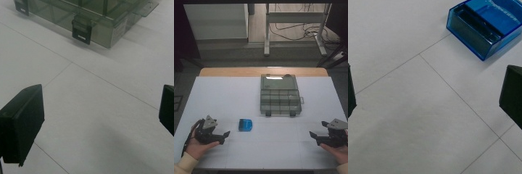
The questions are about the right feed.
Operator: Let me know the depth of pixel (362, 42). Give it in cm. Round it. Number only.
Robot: 16
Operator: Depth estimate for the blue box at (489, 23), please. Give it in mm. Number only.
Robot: 154
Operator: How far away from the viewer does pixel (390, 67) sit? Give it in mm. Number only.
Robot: 150
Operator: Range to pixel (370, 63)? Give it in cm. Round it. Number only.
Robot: 15
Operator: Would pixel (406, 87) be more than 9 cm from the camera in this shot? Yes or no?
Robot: Yes.
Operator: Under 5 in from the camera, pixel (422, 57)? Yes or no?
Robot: No.
